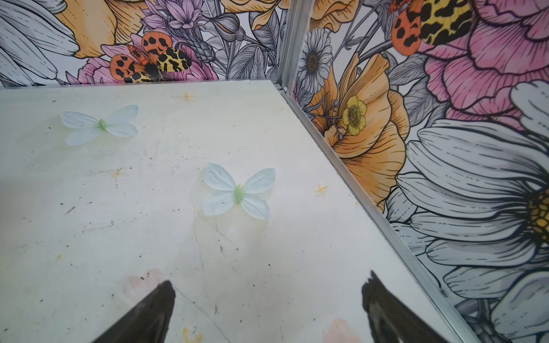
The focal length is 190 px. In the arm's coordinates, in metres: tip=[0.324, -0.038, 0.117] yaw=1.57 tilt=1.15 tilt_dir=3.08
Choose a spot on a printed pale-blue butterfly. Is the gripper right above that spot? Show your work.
Printed pale-blue butterfly: pixel (231, 194)
Where the gripper would land: (250, 316)
Gap right in the picture ≈ -0.032 m
Gap up in the picture ≈ 0.129 m
Picture right, in the arm's axes = (cos(yaw), sin(yaw)) = (cos(1.57), sin(1.57)) = (0.001, 1.000)
Picture up, in the arm's axes = (-sin(yaw), cos(yaw)) = (-1.000, 0.001)
Move = gap right × picture right + gap up × picture up = -0.032 × (0.001, 1.000) + 0.129 × (-1.000, 0.001) = (-0.129, -0.032) m
Target = tip + move = (0.324, -0.038) + (-0.129, -0.032) = (0.195, -0.070) m
Distance to move = √((-0.129)² + (-0.032)²) = 0.133 m
Lined up (within 0.02 m)? 0.133 ≥ 0.02, so no
